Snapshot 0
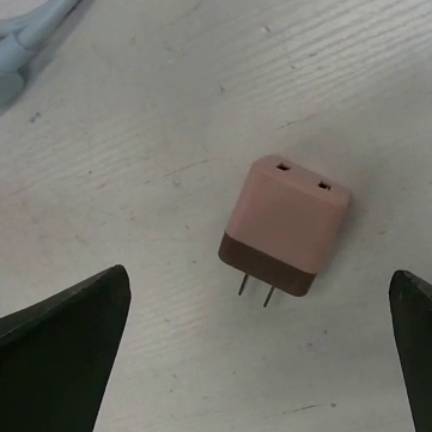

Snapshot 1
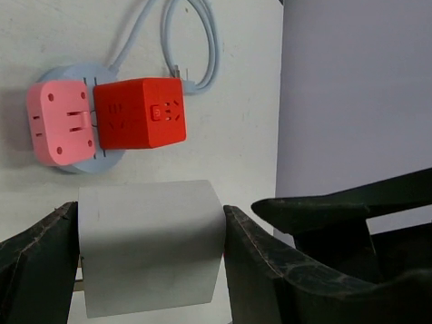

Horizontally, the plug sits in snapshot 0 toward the right.
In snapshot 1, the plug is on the left.
